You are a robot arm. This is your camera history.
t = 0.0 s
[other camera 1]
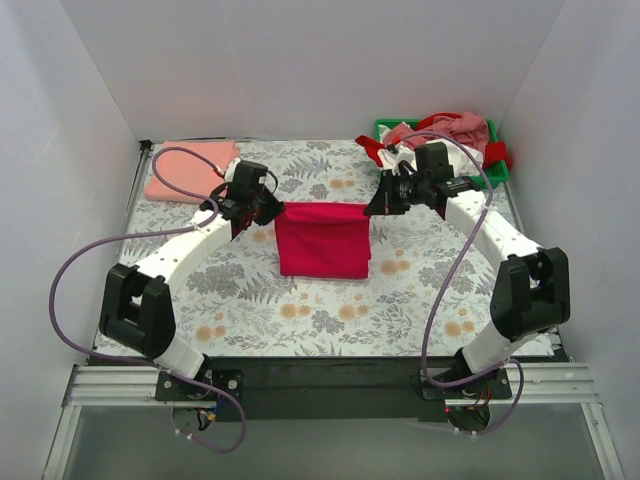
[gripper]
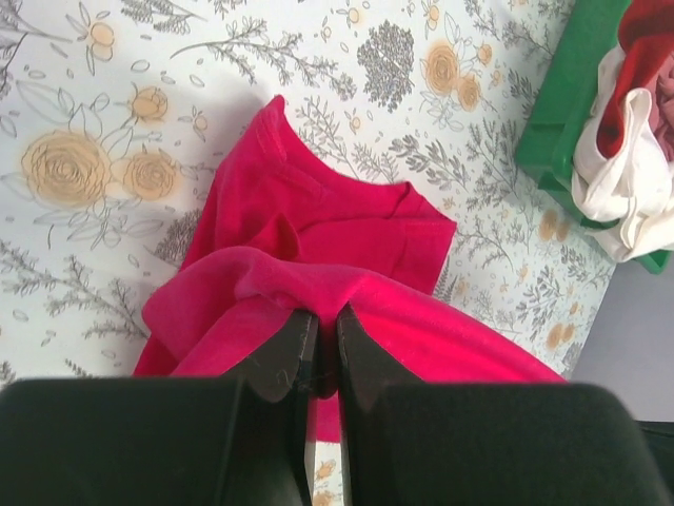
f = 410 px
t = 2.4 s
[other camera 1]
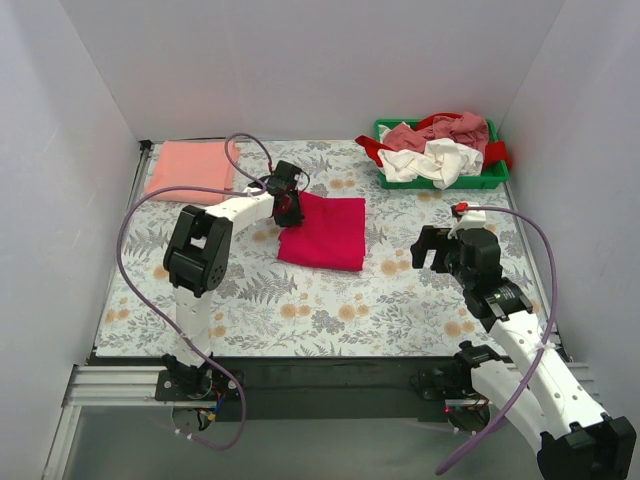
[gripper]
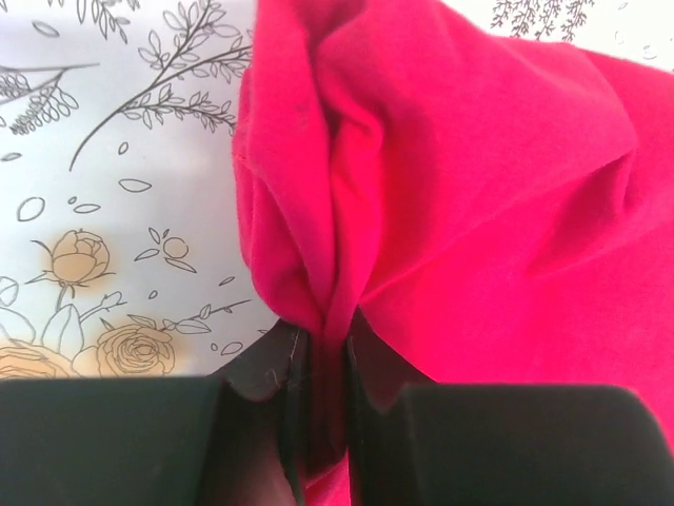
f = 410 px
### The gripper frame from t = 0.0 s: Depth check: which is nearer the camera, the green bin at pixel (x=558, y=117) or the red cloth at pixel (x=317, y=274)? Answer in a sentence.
The nearer one is the red cloth.

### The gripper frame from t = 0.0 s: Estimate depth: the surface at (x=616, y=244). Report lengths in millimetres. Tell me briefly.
Roughly 465 mm from the viewpoint.

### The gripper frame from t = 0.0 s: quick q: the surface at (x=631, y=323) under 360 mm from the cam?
no

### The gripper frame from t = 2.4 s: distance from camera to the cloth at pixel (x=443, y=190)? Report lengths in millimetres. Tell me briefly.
Maybe 120 mm.

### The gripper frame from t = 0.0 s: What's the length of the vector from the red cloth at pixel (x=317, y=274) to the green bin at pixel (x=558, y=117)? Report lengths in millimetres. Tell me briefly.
Just about 369 mm.

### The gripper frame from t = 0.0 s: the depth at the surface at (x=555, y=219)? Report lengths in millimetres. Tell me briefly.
Roughly 508 mm.

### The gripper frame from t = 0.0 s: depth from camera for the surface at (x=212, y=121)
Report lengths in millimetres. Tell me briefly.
Looks like 250 mm.

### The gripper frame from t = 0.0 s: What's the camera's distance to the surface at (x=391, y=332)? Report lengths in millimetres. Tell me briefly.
172 mm or so.

